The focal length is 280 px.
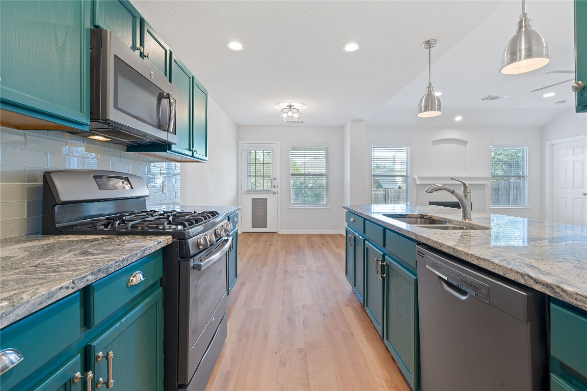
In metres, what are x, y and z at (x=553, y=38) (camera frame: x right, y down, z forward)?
(2.68, -1.62, 2.85)

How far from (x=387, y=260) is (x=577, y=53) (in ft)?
4.08

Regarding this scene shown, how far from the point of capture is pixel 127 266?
3.00 ft

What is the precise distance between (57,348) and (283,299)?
2.15m

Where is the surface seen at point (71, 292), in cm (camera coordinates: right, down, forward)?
(-54, 24, 67)

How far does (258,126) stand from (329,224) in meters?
2.76

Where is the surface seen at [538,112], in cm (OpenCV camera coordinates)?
(524, -177, 591)

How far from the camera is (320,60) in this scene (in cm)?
283

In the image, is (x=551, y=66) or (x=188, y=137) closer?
(x=188, y=137)

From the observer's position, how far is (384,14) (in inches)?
80.4

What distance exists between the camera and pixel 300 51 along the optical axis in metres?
2.65

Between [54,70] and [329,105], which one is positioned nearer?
[54,70]

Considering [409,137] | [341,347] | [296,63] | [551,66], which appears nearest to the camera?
[341,347]

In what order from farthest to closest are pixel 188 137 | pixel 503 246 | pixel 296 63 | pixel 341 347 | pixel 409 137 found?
1. pixel 409 137
2. pixel 296 63
3. pixel 188 137
4. pixel 341 347
5. pixel 503 246

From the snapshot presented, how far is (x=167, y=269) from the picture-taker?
1.18m

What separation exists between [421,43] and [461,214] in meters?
1.60

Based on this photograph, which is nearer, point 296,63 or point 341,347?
point 341,347

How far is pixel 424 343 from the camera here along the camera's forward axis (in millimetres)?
1205

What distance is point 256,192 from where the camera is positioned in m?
6.29

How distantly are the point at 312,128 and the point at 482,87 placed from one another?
3.21 metres

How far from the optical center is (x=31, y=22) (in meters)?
0.93

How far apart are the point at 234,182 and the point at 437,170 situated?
15.2 feet

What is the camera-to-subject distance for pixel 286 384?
1.52 meters
